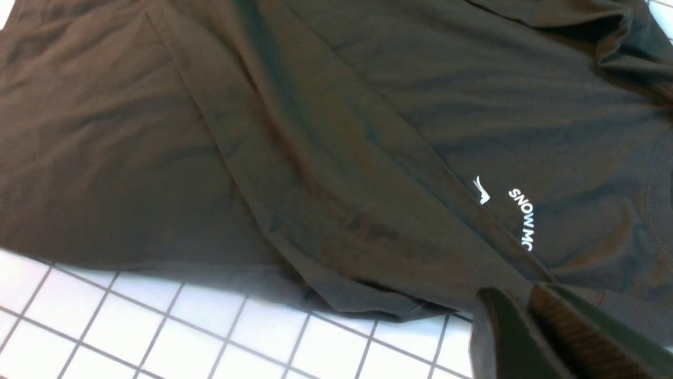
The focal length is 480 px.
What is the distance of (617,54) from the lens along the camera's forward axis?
0.43 metres

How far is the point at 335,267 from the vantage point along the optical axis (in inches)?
14.50

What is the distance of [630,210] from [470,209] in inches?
5.21

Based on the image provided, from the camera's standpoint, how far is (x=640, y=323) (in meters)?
0.36

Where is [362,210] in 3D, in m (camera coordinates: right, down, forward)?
(0.013, 0.010, 0.384)

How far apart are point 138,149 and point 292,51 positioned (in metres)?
0.16

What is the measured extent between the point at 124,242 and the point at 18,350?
0.333 feet

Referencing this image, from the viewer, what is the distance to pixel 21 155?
1.274ft

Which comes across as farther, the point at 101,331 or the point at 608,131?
the point at 608,131

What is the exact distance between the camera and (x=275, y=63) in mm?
428

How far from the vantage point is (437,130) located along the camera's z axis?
413mm

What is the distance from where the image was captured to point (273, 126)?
40.7cm

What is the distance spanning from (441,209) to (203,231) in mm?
191

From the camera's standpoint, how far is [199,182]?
38.6cm

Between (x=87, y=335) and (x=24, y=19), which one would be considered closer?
(x=87, y=335)

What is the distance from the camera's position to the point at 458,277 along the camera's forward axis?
0.37m

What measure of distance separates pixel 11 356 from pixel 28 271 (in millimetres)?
60

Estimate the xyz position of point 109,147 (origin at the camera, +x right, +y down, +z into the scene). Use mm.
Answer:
(-194, -42, 393)

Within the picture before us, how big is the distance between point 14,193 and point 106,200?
7.3 cm

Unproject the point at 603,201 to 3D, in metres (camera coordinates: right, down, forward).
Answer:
(0.213, 0.003, 0.396)
